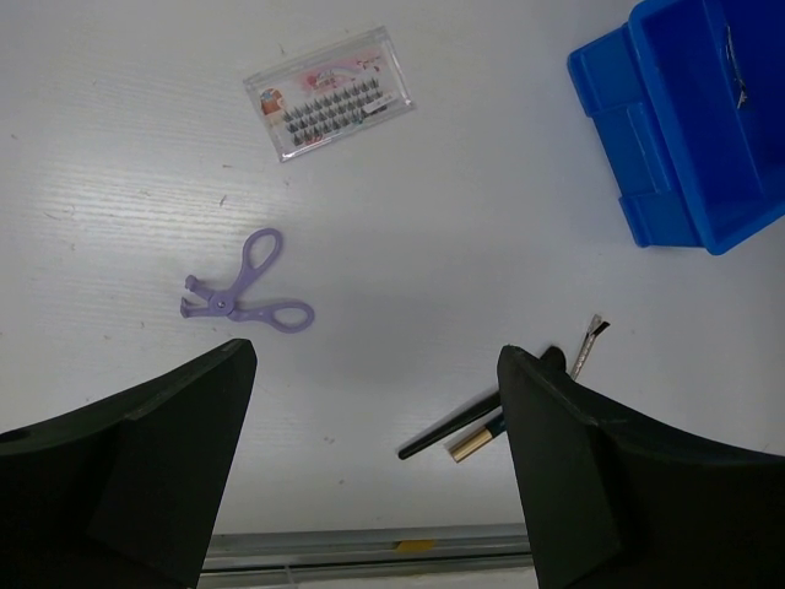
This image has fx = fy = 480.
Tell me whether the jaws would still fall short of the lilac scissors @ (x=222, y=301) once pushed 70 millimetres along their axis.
yes
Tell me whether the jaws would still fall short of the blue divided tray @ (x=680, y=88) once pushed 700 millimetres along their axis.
no
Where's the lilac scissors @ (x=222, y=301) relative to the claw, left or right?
left
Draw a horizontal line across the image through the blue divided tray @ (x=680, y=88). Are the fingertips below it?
yes
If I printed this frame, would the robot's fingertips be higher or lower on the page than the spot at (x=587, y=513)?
higher
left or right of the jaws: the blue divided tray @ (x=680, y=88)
right
